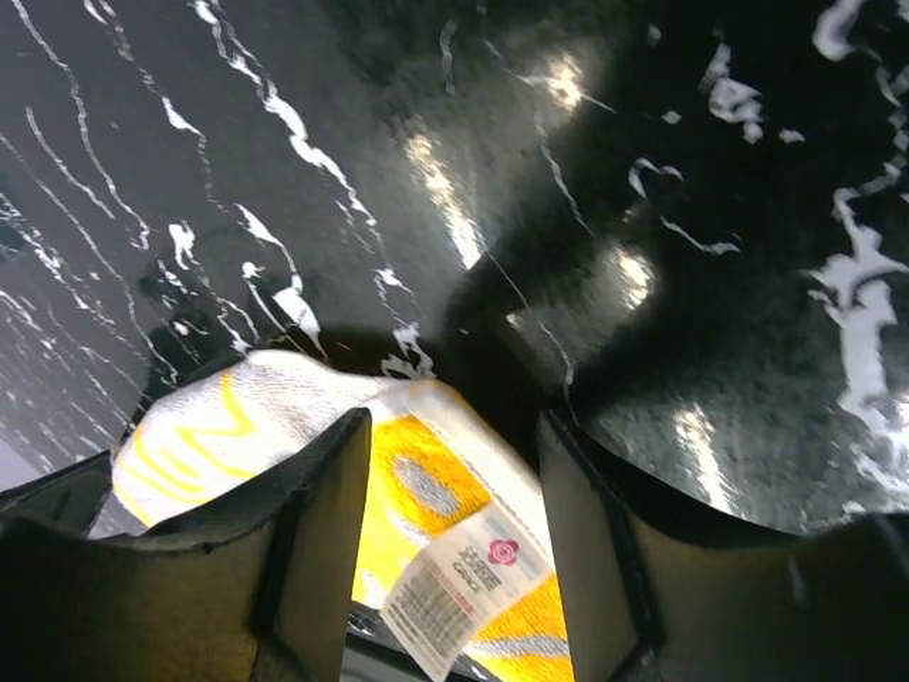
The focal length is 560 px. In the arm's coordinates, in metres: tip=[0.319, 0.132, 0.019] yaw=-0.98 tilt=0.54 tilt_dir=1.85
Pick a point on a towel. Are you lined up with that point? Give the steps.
Towel: at (441, 465)
Spot straight below the gripper: (453, 419)
Error right in the picture ≈ 0.000 m
Error up in the picture ≈ -0.013 m
Picture right, in the arm's axes = (cos(yaw), sin(yaw)) = (cos(-0.98), sin(-0.98)) = (0.557, -0.830)
Picture up, in the arm's axes = (-sin(yaw), cos(yaw)) = (0.830, 0.557)
Move = error right × picture right + error up × picture up = 0.000 × (0.557, -0.830) + (-0.013) × (0.830, 0.557) = (-0.011, -0.007) m
New position = tip + move = (0.319, 0.132) + (-0.011, -0.007) = (0.308, 0.125) m
Distance to move = √((-0.011)² + (-0.007)²) = 0.013 m
Lined up (within 0.02 m)? 0.013 < 0.02, so yes
